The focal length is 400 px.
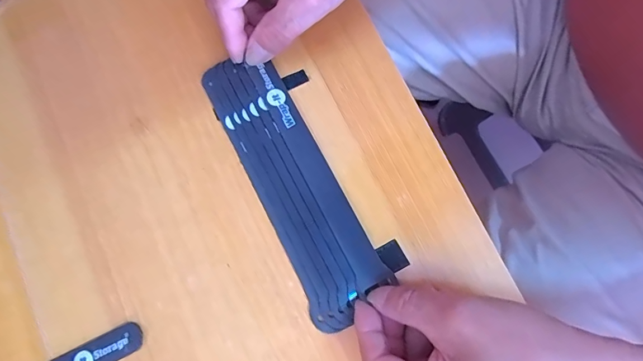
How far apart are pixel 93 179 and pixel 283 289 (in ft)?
0.52

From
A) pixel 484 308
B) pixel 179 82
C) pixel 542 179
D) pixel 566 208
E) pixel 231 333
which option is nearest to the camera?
pixel 484 308

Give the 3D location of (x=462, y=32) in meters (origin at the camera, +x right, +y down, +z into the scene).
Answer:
(0.124, -0.130, 0.354)

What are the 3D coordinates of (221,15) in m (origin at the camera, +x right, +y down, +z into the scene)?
(-0.063, -0.104, 0.253)

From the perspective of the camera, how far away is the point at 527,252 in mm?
308

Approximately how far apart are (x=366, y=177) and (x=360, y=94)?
0.196 ft

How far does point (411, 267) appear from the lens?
26.3cm

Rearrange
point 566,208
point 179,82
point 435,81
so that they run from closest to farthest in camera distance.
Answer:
point 179,82, point 566,208, point 435,81

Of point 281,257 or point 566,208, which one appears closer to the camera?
point 281,257

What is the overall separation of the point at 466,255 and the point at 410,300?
0.06 meters

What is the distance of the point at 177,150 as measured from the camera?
28.6 cm

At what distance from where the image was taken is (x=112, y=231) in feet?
0.92

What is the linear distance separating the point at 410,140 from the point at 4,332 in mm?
310

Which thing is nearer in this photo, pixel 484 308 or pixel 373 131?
pixel 484 308

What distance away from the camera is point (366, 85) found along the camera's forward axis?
0.29m

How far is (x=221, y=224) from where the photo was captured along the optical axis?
0.27m

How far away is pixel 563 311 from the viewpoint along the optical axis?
0.929ft

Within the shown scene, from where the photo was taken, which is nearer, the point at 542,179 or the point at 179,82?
the point at 179,82

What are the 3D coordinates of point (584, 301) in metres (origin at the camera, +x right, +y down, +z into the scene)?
(0.186, 0.086, 0.283)

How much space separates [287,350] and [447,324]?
0.360 feet

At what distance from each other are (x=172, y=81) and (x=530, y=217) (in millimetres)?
303

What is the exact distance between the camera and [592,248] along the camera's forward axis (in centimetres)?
29.7

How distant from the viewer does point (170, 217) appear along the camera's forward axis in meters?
0.28
